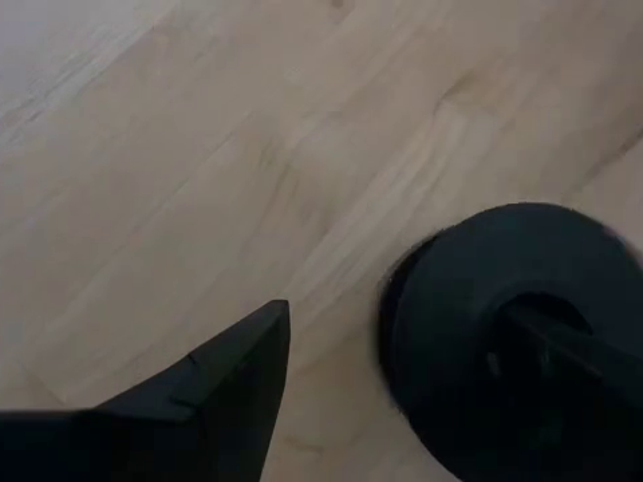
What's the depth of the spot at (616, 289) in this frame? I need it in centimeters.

9.9 centimeters.

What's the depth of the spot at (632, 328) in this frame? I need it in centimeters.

9.6 centimeters.

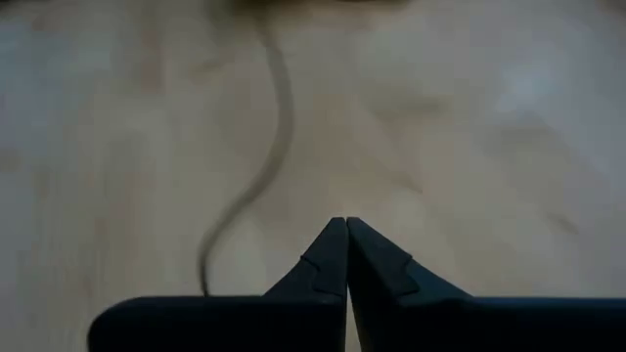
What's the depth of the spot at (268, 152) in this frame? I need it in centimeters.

19.3 centimeters.

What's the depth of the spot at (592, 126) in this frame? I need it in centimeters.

17.7 centimeters.

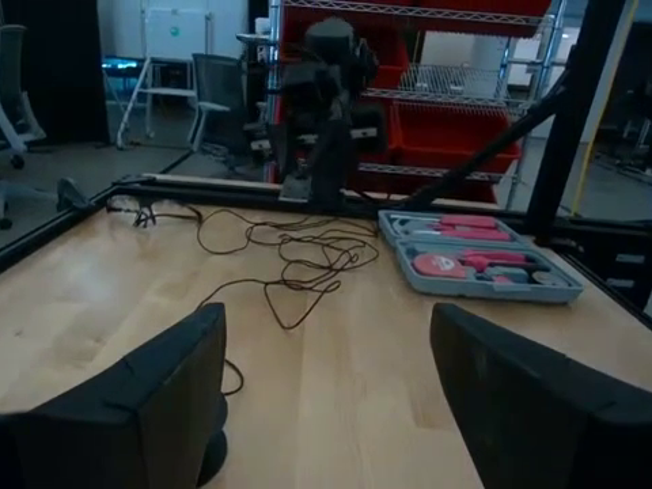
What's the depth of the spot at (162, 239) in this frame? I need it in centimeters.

59.9 centimeters.

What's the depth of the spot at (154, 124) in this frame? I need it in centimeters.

476.1 centimeters.

